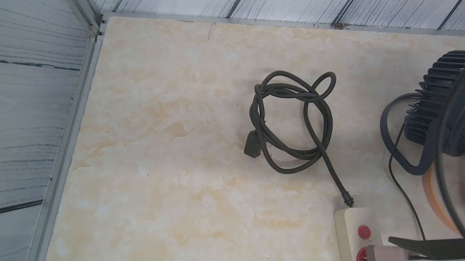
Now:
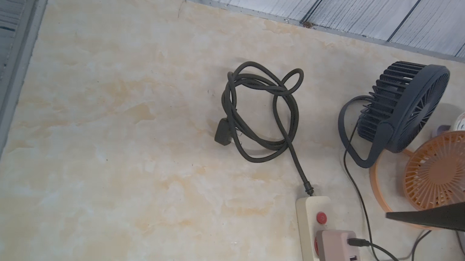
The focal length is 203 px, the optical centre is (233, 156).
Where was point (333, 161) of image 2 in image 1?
[376, 168]
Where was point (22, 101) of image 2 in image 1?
[83, 127]
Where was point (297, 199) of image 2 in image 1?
[335, 210]
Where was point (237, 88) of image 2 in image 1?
[265, 99]
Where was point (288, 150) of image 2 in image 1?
[322, 158]
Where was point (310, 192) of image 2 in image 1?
[350, 203]
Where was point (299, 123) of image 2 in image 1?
[334, 129]
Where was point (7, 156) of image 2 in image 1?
[72, 174]
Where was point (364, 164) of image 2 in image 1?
[415, 170]
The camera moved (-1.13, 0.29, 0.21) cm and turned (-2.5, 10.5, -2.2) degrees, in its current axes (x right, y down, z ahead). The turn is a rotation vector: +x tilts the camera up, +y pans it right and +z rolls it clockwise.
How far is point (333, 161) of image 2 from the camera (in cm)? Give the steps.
Same point in image 1: (376, 168)
Lens distortion: small
With the camera's turn undone = (376, 168) rotated by (2.5, -10.5, 2.2) degrees = (326, 163)
Shift in x = 326 - 333 = -7 px, too small to triangulate
Depth ~ 35.9 cm
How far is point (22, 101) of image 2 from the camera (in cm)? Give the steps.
Same point in image 1: (83, 127)
Lens distortion: small
With the camera's turn undone = (83, 127) rotated by (2.5, -10.5, 2.2) degrees = (16, 104)
Shift in x = 16 - 22 = -6 px, too small to triangulate
Depth ~ 27.0 cm
